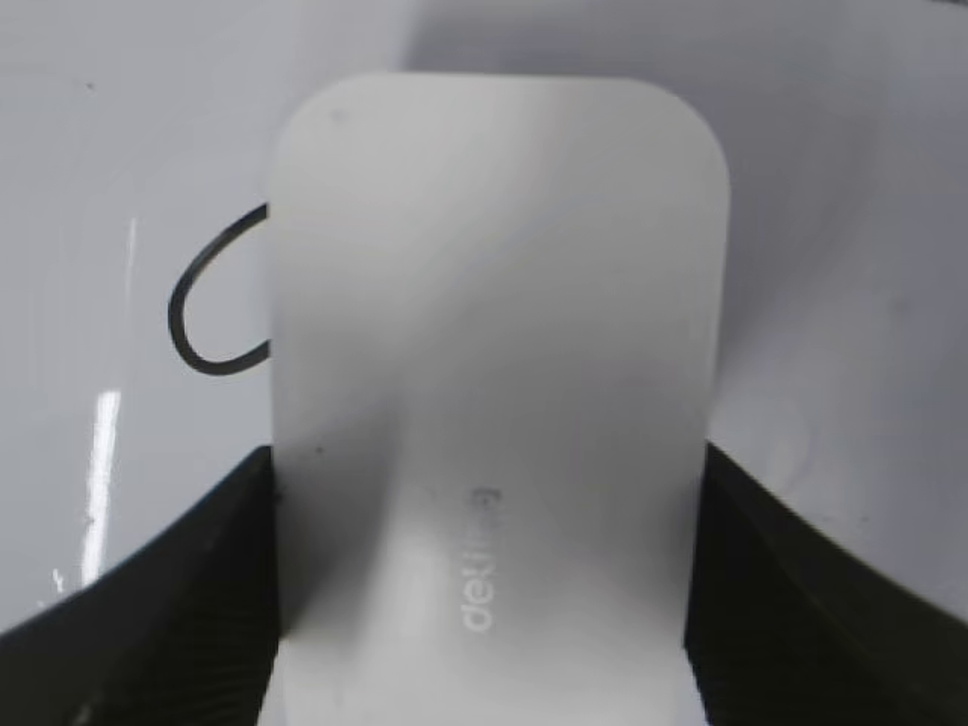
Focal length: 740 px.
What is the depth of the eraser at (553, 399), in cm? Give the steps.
True span ≈ 6.2 cm
Edges: (274, 399), (710, 399)
Span in pixels = 710 - 274 = 436 px
Depth = focal length * true span / span in pixels = 740 * 6.2 / 436 = 10.5 cm
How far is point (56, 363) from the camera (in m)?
0.18
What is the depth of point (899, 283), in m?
0.15
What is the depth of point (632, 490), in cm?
10.7
